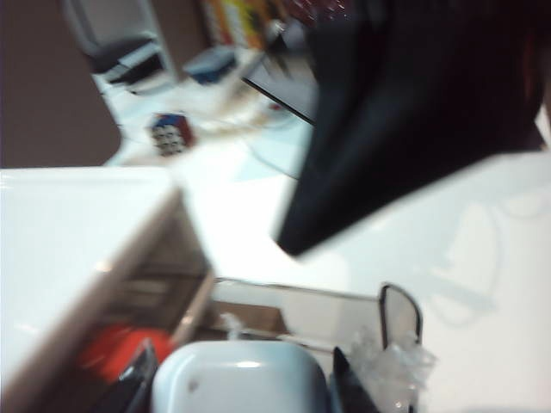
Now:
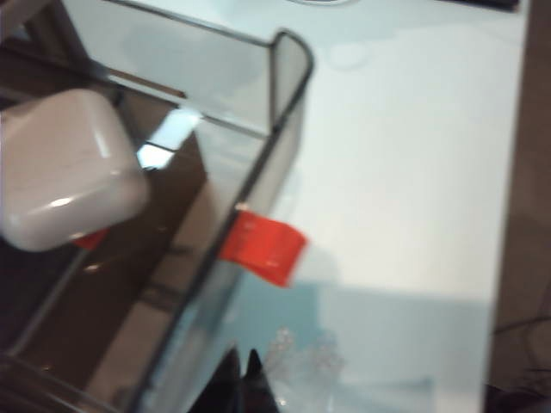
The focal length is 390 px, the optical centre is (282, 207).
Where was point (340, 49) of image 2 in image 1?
[392, 220]
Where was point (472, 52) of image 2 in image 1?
[514, 196]
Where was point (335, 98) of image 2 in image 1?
[402, 266]
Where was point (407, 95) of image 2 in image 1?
[469, 249]
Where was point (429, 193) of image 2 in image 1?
[528, 347]
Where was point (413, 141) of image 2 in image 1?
[492, 295]
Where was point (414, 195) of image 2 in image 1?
[514, 353]
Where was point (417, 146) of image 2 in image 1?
[497, 299]
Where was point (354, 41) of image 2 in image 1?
[402, 210]
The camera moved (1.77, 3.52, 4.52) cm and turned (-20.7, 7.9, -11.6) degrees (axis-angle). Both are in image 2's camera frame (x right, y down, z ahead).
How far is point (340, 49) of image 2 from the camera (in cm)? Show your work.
Same point in image 1: (392, 220)
Lens distortion: small
With the camera's turn undone = (392, 220) rotated by (20.7, -7.9, 11.6) degrees = (349, 94)
Disparity in y = 94 - 49 = 45 px
Pixels from centre = 94 - 207 = -113 px
Depth = (focal length × move down - pixels from centre × move ahead) / disparity = (390 × 3.52 - (-113) × 4.52) / 45 = (1372.8 - (-510.76)) / 45 = 1883.56 / 45 = 41.9 cm
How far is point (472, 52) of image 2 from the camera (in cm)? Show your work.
Same point in image 1: (514, 196)
Lens distortion: small
With the camera's turn undone = (514, 196) rotated by (20.7, -7.9, 11.6) degrees = (468, 97)
Disparity in y = 97 - 52 = 45 px
Pixels from centre = 97 - 207 = -110 px
Depth = (focal length × move down - pixels from centre × move ahead) / disparity = (390 × 3.52 - (-110) × 4.52) / 45 = (1372.8 - (-497.2)) / 45 = 1870 / 45 = 41.6 cm
